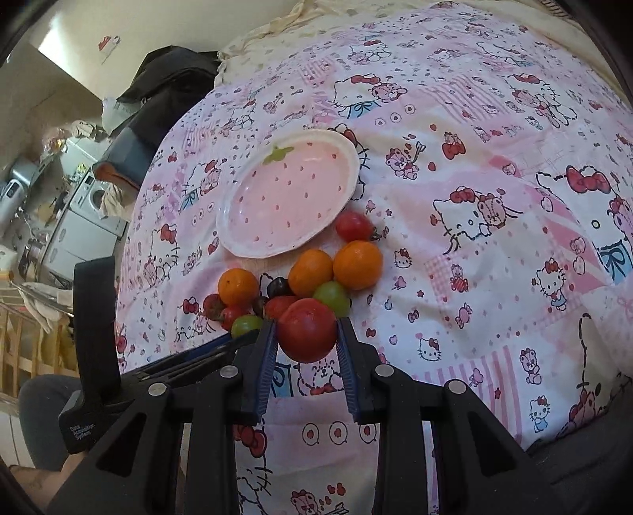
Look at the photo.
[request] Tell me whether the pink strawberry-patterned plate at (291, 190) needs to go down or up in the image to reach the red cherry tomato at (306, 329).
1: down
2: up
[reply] 1
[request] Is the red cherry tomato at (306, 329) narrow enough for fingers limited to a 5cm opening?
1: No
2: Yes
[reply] 2
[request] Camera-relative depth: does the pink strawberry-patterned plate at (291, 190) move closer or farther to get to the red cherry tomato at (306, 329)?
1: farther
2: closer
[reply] 2
